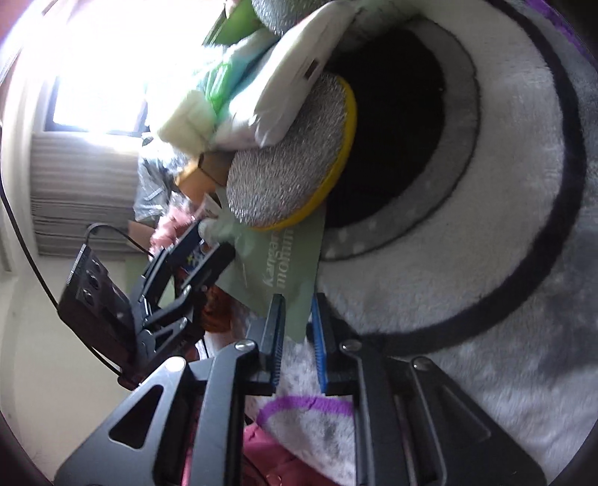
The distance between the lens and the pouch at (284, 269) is 5.5 inches.
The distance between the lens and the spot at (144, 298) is 6.5 inches.
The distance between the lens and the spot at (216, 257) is 6.2 inches.
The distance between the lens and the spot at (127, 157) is 72.9 inches.
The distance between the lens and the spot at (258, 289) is 6.0 inches.
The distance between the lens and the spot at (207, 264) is 6.1 inches.
